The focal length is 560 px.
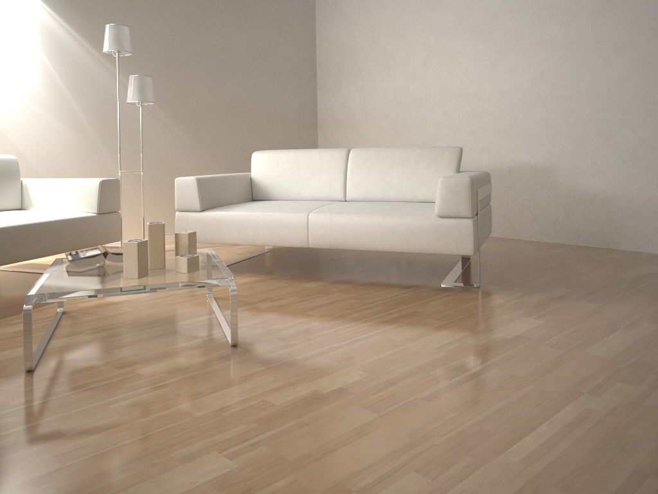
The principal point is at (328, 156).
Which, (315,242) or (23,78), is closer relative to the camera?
(315,242)

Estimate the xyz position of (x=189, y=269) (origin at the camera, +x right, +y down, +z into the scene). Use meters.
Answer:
(-0.54, 0.44, 2.17)

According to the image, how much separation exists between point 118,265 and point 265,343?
738mm

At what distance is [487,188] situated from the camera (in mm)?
3317

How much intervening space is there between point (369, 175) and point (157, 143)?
2181 mm

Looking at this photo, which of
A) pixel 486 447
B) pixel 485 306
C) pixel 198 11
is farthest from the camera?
pixel 198 11

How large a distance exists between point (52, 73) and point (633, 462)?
171 inches

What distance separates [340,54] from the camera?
591 cm

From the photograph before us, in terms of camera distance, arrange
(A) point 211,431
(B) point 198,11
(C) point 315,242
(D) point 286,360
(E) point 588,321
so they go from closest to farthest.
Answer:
(A) point 211,431
(D) point 286,360
(E) point 588,321
(C) point 315,242
(B) point 198,11

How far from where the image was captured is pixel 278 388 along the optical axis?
1688 millimetres

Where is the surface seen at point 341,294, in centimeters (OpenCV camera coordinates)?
(6, 69, 280)

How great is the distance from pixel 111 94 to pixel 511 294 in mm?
3466

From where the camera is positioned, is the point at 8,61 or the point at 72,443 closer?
the point at 72,443

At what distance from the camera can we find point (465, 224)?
2.77 meters

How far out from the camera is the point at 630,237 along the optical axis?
12.7 feet

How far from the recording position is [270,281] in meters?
3.13

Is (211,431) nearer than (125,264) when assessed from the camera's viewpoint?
Yes

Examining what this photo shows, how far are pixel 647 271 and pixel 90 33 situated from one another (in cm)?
427

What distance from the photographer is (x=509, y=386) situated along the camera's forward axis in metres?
1.67

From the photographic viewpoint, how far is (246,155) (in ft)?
18.1

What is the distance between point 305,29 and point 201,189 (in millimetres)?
3172

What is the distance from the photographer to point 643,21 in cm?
380

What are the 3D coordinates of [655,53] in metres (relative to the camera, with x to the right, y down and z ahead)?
(2.18, -0.69, 3.75)
